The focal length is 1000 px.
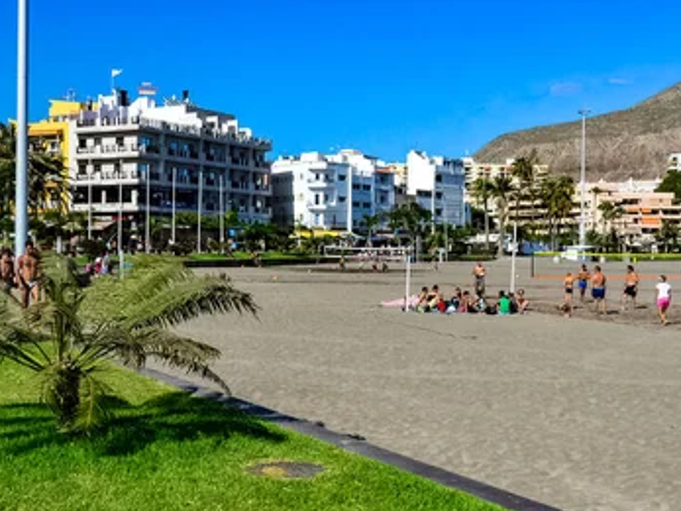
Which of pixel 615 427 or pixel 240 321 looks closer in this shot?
pixel 615 427

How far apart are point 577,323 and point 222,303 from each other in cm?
2100

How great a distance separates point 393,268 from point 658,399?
218 ft

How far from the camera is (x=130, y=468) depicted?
7646 mm

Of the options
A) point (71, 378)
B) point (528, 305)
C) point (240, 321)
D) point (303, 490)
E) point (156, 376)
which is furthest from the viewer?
point (528, 305)

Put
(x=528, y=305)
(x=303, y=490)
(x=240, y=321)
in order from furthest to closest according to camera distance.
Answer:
1. (x=528, y=305)
2. (x=240, y=321)
3. (x=303, y=490)

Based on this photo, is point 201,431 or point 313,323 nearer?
point 201,431

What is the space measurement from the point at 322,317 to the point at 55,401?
65.0 feet

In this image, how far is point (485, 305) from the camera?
32146mm

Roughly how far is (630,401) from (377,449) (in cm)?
591

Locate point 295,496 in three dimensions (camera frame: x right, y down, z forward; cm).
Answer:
(-32, 168, 705)

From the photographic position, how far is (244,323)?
2536 cm

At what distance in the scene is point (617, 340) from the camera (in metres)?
23.4

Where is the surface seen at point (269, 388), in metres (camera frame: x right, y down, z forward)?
(-0.99, 1.85, 14.00)

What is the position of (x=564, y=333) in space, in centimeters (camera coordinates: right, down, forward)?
(548, 190, 2511)

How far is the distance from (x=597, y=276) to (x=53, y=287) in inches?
1089

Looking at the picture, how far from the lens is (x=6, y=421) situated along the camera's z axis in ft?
30.5

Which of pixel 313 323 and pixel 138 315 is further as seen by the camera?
pixel 313 323

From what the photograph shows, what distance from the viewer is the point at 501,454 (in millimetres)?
9865

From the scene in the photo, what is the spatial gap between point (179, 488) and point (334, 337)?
15.1 meters

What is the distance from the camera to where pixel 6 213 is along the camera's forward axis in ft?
204

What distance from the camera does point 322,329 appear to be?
24214 millimetres

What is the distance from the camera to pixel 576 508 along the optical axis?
799cm
